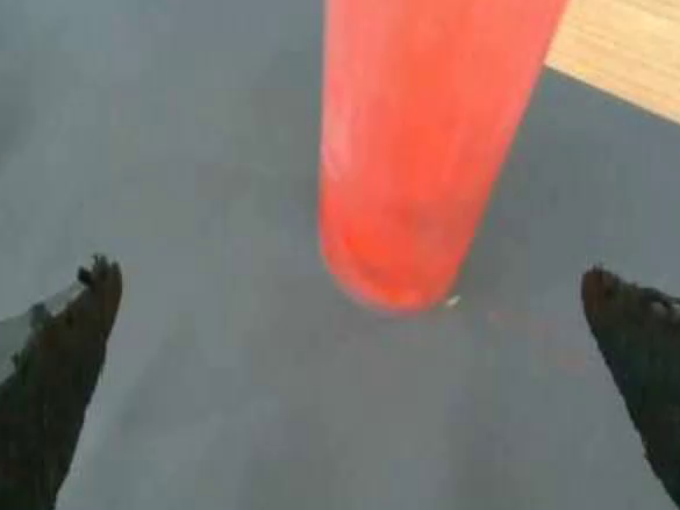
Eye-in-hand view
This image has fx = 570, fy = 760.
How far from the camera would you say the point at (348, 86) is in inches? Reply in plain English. 6.0 inches or so.
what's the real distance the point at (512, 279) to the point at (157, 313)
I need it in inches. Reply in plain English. It's about 4.9 inches.
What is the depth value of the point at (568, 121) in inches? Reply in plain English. 10.1 inches.
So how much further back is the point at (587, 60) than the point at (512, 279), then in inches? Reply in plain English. Roughly 3.0 inches.
